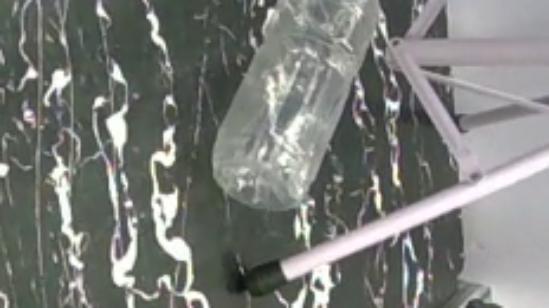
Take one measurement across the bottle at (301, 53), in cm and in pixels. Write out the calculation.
Actual span ≈ 5.8 cm
Endpoints: (265, 38), (352, 75)
Span in pixels = √((352 - 265)² + (75 - 38)²) = 95 px
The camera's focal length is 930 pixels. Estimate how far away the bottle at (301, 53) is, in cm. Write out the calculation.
Distance from the camera = focal length · actual span / span in pixels = 930 · 5.8 / 95 = 56.8 cm
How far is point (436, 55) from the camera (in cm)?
64.8
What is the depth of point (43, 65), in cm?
45.4
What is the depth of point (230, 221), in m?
0.584
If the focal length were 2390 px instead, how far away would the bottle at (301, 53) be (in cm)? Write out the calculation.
Distance from the camera = focal length · actual span / span in pixels = 2390 · 5.8 / 95 = 145.9 cm
